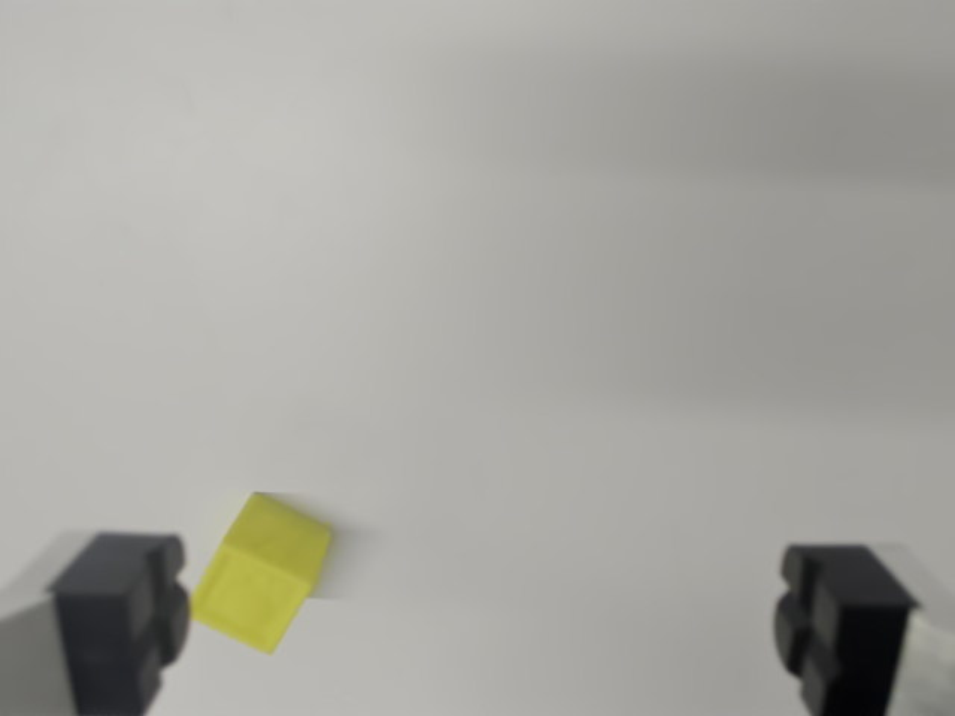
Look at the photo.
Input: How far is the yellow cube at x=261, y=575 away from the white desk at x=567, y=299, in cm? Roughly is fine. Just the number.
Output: 23
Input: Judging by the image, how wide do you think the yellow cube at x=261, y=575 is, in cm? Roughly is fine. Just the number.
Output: 6
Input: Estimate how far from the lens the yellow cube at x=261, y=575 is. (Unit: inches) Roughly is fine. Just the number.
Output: 16
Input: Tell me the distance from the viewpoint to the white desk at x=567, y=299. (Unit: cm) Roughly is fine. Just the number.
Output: 42
